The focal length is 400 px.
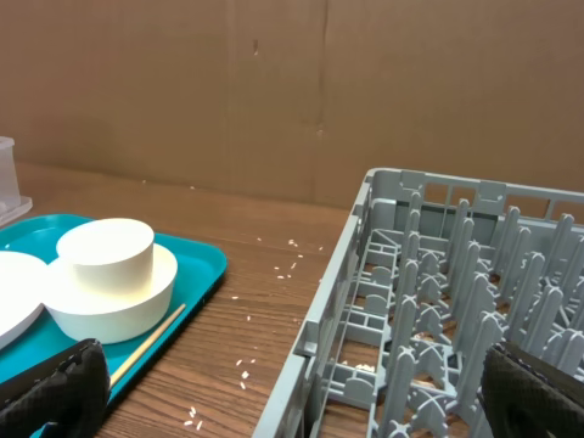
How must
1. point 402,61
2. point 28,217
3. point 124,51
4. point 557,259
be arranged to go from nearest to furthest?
point 557,259, point 402,61, point 28,217, point 124,51

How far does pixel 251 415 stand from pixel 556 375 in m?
0.259

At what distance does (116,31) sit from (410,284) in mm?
592

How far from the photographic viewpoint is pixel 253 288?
17.06 inches

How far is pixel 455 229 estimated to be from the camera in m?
0.434

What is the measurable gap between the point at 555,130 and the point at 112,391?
1.902 ft

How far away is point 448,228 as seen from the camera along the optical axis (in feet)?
1.575

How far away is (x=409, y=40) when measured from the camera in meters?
0.514

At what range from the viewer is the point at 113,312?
31.7cm

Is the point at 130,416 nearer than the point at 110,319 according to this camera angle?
Yes

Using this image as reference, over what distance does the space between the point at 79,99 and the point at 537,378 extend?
786mm

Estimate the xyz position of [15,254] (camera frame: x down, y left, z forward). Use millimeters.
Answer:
(39, 304, 431)

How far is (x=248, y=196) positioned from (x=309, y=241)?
178 millimetres

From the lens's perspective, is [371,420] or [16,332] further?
[16,332]

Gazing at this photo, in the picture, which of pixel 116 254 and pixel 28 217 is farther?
pixel 28 217

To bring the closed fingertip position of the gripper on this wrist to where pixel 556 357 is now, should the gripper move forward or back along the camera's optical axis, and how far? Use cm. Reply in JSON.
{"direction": "forward", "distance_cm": 17.3}

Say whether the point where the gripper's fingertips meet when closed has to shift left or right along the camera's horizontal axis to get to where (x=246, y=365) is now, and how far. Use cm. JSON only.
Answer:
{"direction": "left", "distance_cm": 3.9}

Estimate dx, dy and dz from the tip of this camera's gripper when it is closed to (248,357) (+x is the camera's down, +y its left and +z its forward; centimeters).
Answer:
(8.6, 3.8, 24.9)

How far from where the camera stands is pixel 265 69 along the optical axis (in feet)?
1.899

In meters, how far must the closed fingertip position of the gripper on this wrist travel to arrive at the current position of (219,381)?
0.251

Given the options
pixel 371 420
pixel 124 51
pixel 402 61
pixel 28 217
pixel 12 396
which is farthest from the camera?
pixel 124 51

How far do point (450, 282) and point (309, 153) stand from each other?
0.294m

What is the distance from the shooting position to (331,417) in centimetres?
28.9

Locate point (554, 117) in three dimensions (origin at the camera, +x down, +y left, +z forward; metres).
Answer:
(-0.132, -0.340, 0.506)

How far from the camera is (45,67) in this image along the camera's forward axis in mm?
686

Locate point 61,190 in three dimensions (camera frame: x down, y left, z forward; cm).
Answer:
(-4.9, 39.2, 66.8)

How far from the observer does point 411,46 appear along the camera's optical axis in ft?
1.692
